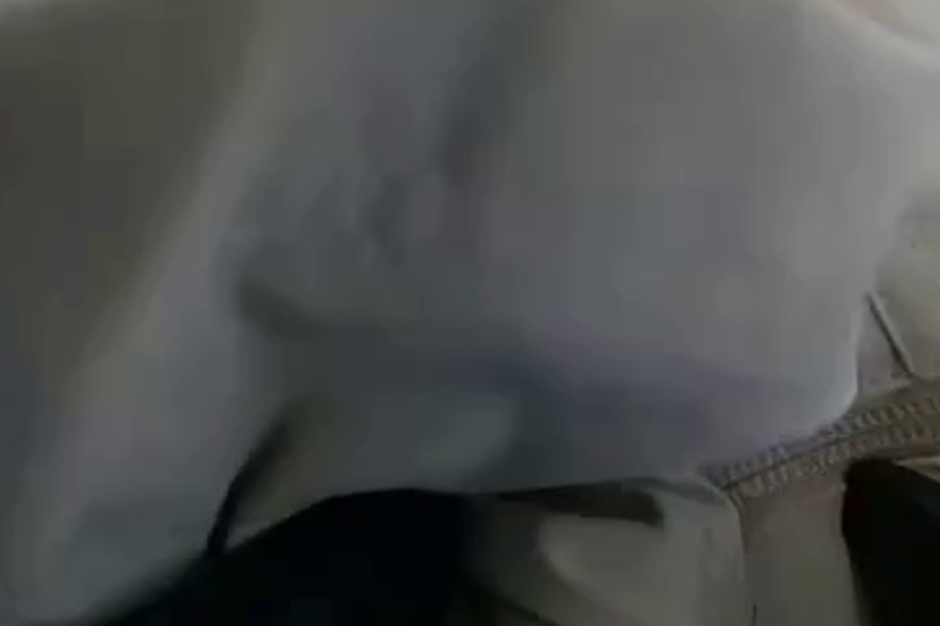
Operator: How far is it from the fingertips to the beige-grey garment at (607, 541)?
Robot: I estimate 19 mm.
